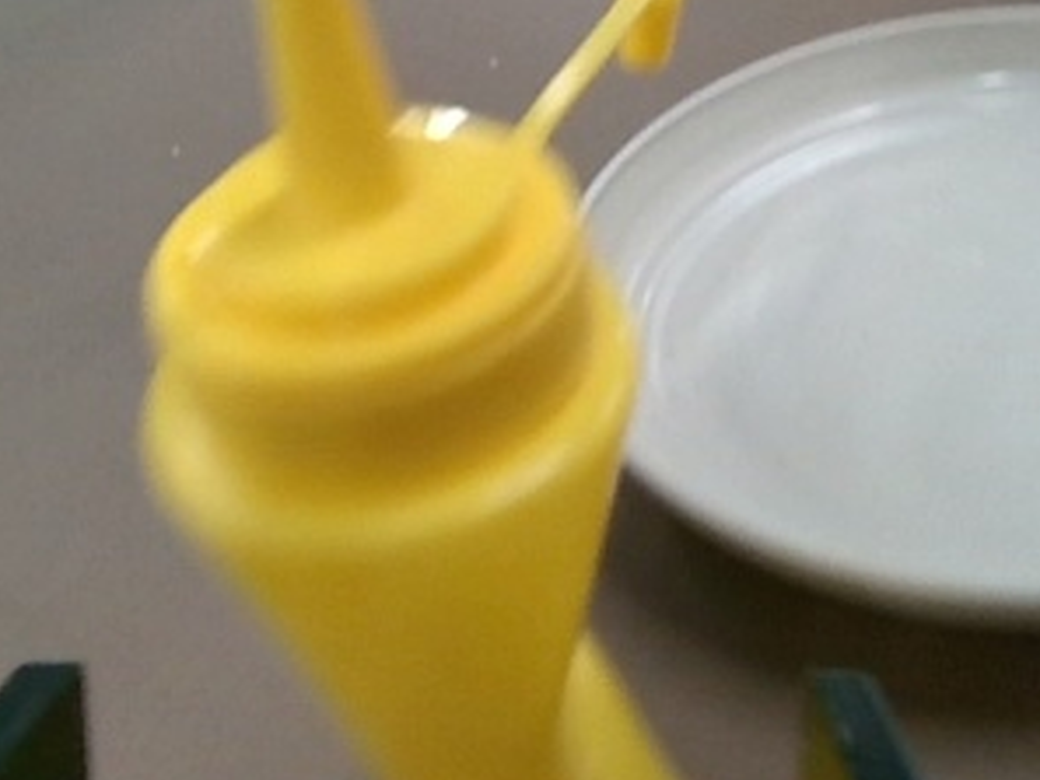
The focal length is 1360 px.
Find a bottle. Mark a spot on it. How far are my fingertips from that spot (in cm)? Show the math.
Where the fingertips would meet: at (454, 712), depth ≈ 16.4 cm
Bottle: at (428, 564), depth ≈ 10.4 cm
Forward = object depth − fingertip depth = 10.4 − 16.4 = -6.0 cm
Right of the fingertips ≈ 0.2 cm
Down from the fingertips ≈ -3.3 cm
Straight-line distance = √(forward² + right² + down²) = √((-6.0)² + 0.2² + (-3.3)²) = 6.9 cm
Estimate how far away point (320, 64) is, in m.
0.103
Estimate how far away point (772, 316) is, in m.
0.313
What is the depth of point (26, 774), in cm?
13.3
